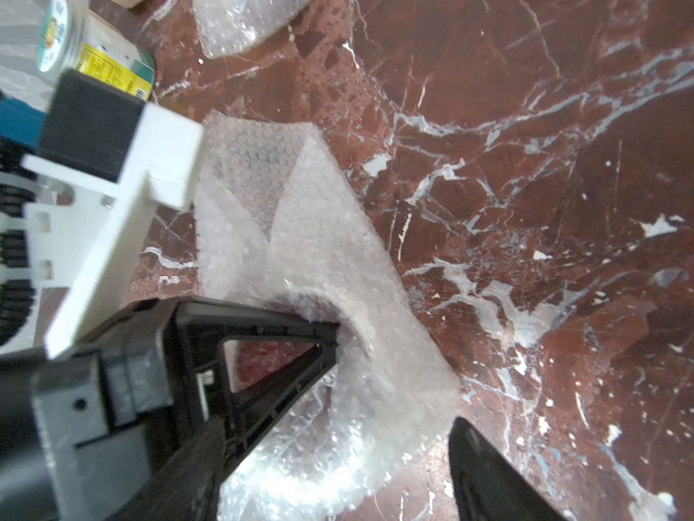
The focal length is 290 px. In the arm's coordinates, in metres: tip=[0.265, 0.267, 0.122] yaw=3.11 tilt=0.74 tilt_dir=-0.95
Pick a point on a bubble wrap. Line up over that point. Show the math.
Bubble wrap: at (235, 24)
Going straight down, the gripper lands at: (418, 361)
Gap right in the image: about -0.115 m
Gap up in the image: about 0.229 m
Image right, in the arm's axes = (cos(yaw), sin(yaw)) = (cos(3.11), sin(3.11)) = (-1.000, 0.032)
Image up, in the arm's axes = (-sin(yaw), cos(yaw)) = (-0.032, -1.000)
Move = gap right * image right + gap up * image up = -0.115 * (-1.000, 0.032) + 0.229 * (-0.032, -1.000) = (0.108, -0.233) m
Target = tip + move = (0.265, 0.267) + (0.108, -0.233) = (0.373, 0.034) m
Distance to move = sqrt(0.108^2 + (-0.233)^2) = 0.257 m
Already lined up (within 0.02 m)? 0.257 >= 0.02, so no
